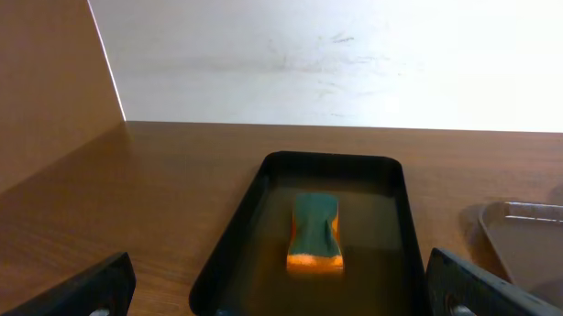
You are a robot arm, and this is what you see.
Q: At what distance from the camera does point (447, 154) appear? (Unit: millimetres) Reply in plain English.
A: Point (447, 154) sits 494 mm from the camera.
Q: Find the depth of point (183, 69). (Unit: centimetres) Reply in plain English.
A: The camera is separated from point (183, 69) by 63.7 cm.
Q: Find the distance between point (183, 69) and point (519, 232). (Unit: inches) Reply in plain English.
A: Measured point to point, point (183, 69) and point (519, 232) are 24.8 in apart.
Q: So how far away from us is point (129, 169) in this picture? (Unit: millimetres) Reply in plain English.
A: The distance between the lens and point (129, 169) is 517 mm.
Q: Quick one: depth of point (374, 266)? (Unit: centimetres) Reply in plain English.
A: Point (374, 266) is at a depth of 30.1 cm.
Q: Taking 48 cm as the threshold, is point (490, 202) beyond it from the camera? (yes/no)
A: no
